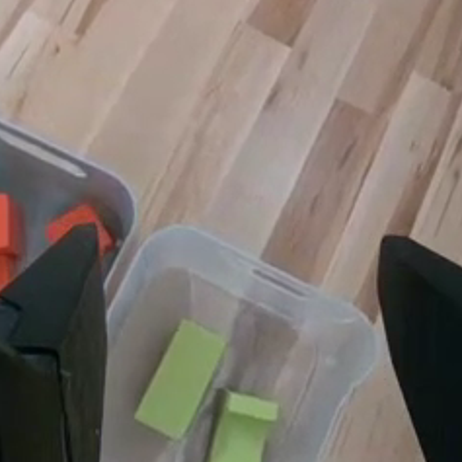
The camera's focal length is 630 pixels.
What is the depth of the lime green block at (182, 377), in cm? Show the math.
True size ≈ 6.2 cm
Opposite edges: (157, 429), (207, 329)
Apparent size = √((207 - 157)² + (429 - 329)²) = 112 px
Depth = focal length · true size / apparent size = 630 · 6.2 / 112 = 34.9 cm
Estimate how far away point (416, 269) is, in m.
0.09
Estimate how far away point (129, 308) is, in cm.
39.2
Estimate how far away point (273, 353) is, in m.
0.41
